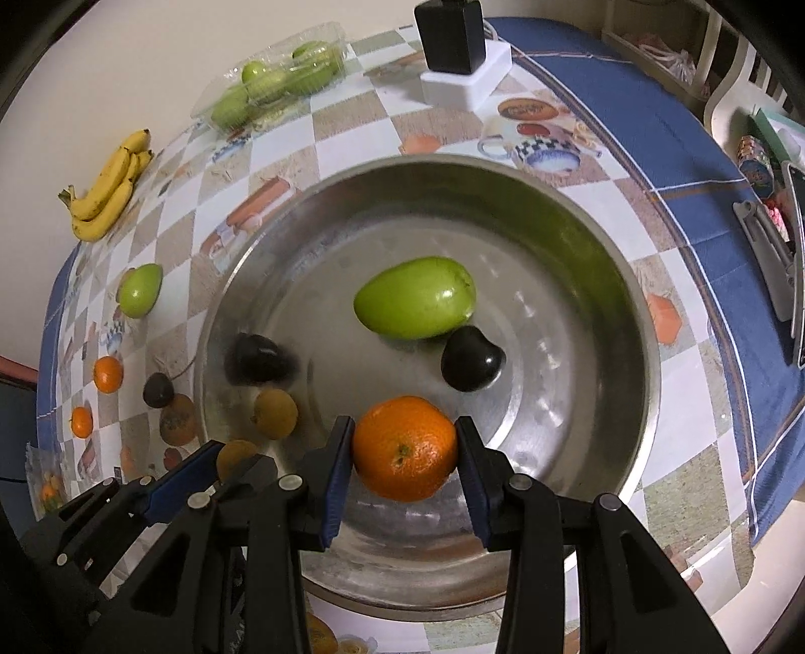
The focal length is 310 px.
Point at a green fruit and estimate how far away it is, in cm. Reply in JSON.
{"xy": [415, 297], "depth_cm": 12.9}
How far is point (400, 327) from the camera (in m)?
0.136
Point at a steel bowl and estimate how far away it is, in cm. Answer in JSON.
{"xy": [579, 242], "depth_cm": 12.7}
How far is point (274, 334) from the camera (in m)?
0.176
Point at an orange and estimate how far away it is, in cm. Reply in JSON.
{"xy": [405, 448], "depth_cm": 9.7}
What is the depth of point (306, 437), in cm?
15.9
